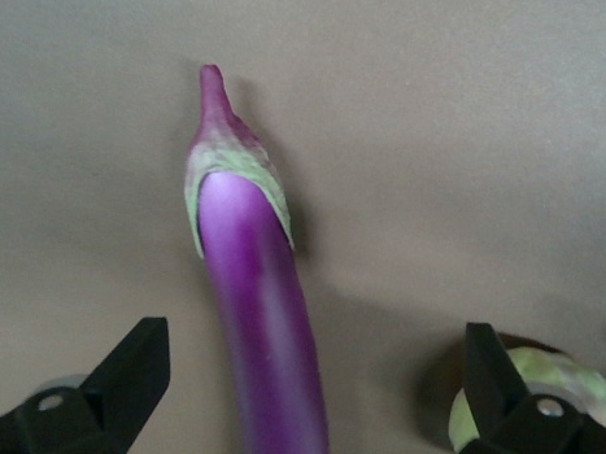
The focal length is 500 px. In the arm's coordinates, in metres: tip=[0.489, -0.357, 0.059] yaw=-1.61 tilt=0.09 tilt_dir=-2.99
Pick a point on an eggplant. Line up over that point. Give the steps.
Eggplant: pixel (254, 273)
Spot straight below the gripper: (324, 269)
Offset right in the picture ≈ -0.026 m
Offset up in the picture ≈ 0.014 m
Picture right, in the arm's axes = (cos(yaw), sin(yaw)) = (cos(-1.61), sin(-1.61)) = (-0.039, -0.999)
Picture up, in the arm's axes = (-sin(yaw), cos(yaw)) = (0.999, -0.039)
Move = offset right × picture right + offset up × picture up = -0.026 × (-0.039, -0.999) + 0.014 × (0.999, -0.039) = (0.015, 0.025) m
Goal = tip + move = (0.489, -0.357) + (0.015, 0.025) = (0.504, -0.332) m
Length of the move = √(0.015² + 0.025²) = 0.029 m
Lined up before moving (within 0.02 m)? 0.029 ≥ 0.02, so no
